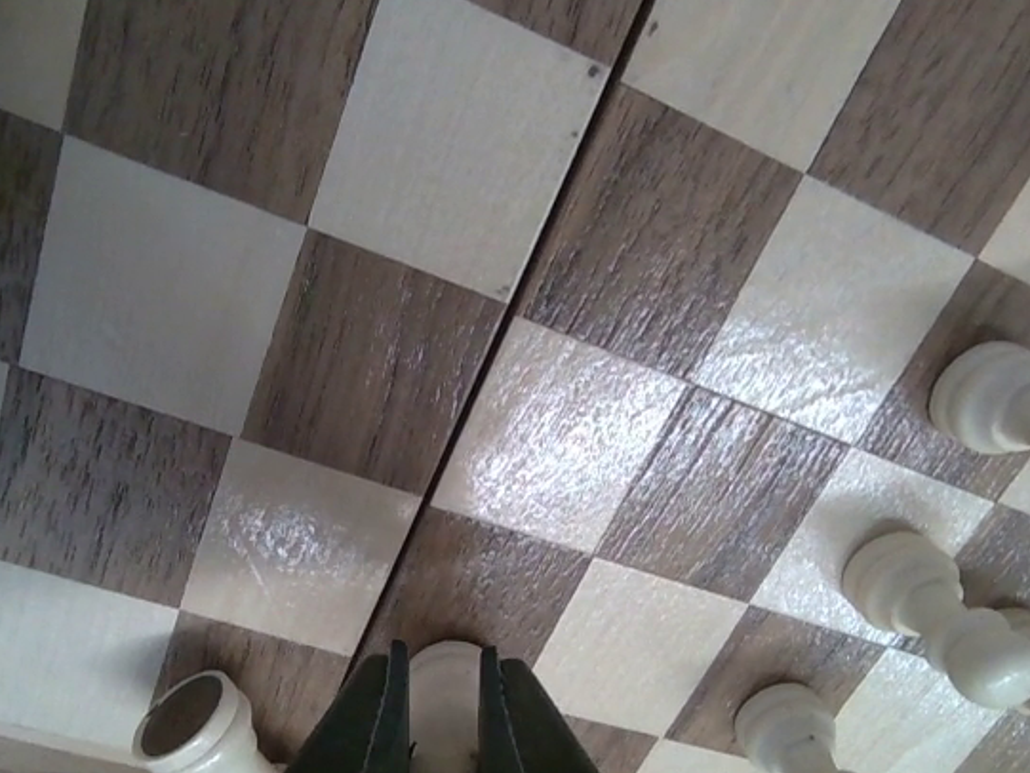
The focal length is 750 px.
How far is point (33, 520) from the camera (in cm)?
10.6
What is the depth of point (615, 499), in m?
0.113
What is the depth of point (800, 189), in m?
0.097
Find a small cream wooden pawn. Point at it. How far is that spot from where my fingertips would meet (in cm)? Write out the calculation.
Where the fingertips would meet: at (447, 695), depth: about 9.6 cm
Small cream wooden pawn: at (992, 395), depth: about 10.2 cm
Ahead = object depth - fingertip depth = 10.2 - 9.6 = 0.6 cm
Right of the fingertips: about 7.5 cm
Down from the fingertips: about -3.9 cm
Straight-line distance = sqrt(ahead^2 + right^2 + down^2) = sqrt(0.6^2 + 7.5^2 + (-3.9)^2) = 8.5 cm
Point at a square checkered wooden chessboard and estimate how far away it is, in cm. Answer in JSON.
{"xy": [374, 309], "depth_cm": 9.8}
